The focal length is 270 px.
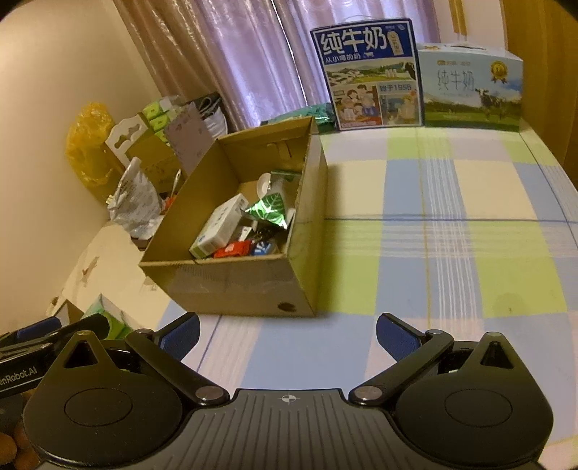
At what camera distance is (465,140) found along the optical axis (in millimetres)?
486

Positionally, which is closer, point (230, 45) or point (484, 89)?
point (484, 89)

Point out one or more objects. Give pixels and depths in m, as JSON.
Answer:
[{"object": "open cardboard box", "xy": [238, 286], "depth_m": 0.306}, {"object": "red wrapper", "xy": [233, 250], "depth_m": 0.395}]

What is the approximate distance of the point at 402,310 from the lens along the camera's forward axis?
31.4 cm

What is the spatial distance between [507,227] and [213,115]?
5.004 feet

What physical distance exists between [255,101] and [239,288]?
5.214ft

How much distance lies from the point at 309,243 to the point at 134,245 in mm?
1087

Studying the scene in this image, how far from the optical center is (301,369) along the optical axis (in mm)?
303

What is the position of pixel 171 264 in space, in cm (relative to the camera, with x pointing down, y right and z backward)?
(1.6, -13.8, -29.7)

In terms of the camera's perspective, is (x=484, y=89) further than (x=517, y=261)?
Yes

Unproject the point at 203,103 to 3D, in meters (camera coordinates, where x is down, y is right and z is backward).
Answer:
(-0.871, -0.504, -1.384)

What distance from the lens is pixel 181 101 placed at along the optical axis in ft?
4.170

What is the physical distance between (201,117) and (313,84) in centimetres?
67.7

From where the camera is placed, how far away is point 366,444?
0.134ft

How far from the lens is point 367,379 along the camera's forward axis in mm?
272

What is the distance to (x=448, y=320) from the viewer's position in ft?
0.928

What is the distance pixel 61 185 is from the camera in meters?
1.101

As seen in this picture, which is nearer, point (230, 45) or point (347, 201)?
point (347, 201)
